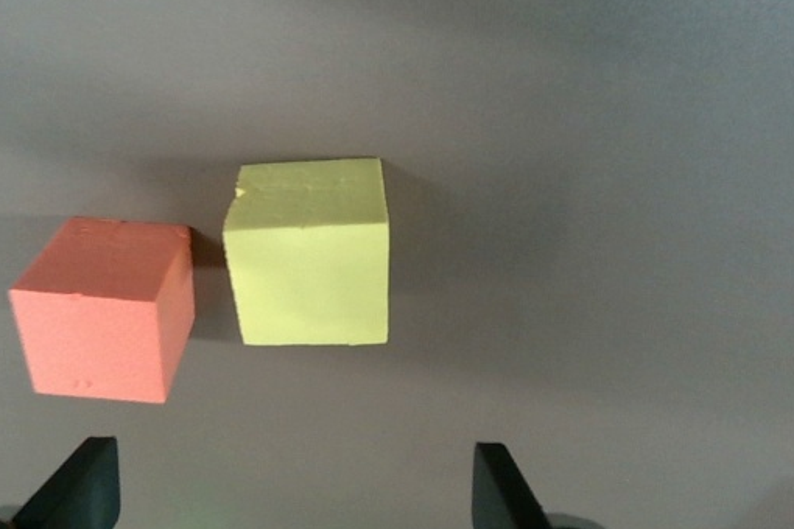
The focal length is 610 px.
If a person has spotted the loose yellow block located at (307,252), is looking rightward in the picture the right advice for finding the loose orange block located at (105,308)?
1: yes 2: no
2: no
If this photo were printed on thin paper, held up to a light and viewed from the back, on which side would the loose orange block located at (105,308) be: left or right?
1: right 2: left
1: right
